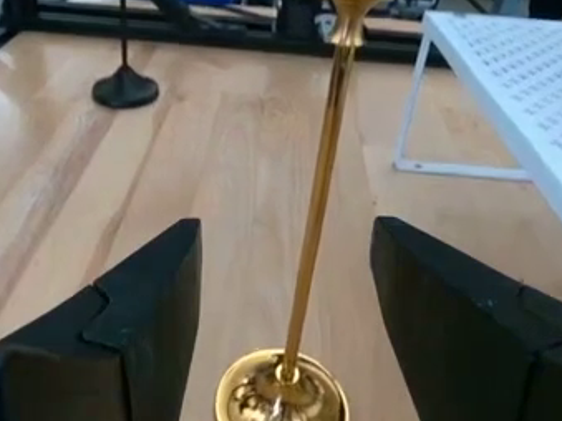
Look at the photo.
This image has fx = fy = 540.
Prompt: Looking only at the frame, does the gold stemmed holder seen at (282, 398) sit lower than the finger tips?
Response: Yes.

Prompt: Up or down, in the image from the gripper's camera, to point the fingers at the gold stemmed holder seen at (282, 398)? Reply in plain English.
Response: As shown by the wrist cam, the gripper reaches the gold stemmed holder in aim by moving down.

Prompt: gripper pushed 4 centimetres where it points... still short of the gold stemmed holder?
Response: yes

